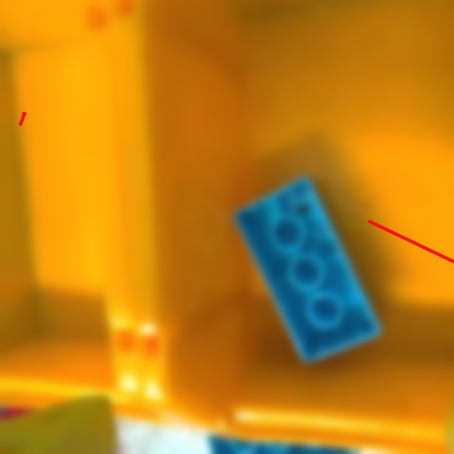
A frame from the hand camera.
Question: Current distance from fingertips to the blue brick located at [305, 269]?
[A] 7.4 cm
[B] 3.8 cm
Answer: [A] 7.4 cm

